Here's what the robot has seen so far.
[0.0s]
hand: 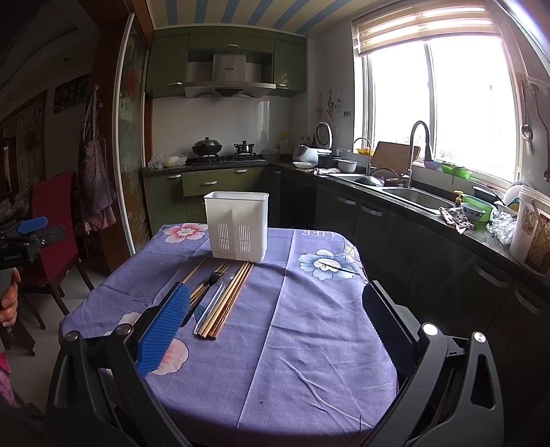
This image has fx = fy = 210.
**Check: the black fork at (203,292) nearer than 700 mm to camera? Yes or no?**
Yes

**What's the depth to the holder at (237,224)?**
477 mm

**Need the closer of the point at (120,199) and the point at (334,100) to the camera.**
The point at (120,199)

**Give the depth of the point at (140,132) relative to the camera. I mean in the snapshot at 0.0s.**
1651 mm

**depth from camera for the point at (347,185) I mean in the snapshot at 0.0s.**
1053 mm

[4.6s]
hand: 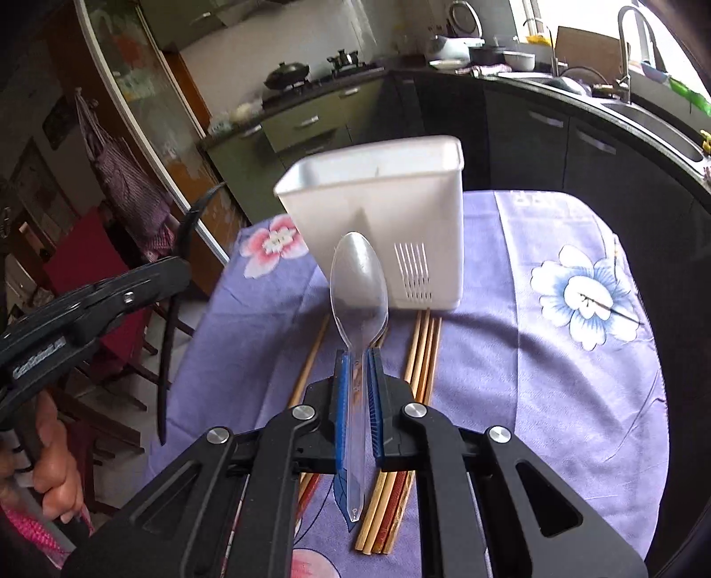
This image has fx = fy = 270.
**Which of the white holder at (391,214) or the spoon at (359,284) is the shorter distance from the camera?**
The spoon

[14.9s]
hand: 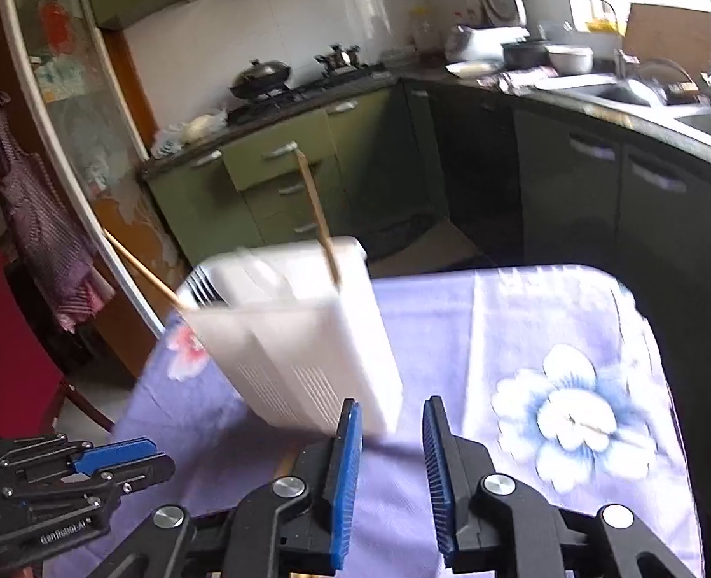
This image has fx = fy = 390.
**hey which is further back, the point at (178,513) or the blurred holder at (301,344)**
The blurred holder at (301,344)

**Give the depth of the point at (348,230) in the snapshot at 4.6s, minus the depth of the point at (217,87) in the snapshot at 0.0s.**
-1571 mm

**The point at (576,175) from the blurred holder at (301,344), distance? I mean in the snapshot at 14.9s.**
823 mm

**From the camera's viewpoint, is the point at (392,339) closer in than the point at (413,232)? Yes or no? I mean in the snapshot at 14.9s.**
Yes

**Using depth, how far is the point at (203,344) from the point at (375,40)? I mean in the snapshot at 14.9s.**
2308 mm

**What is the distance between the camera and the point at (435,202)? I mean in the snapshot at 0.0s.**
918 mm

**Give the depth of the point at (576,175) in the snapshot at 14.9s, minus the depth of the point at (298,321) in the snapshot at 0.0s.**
452 mm

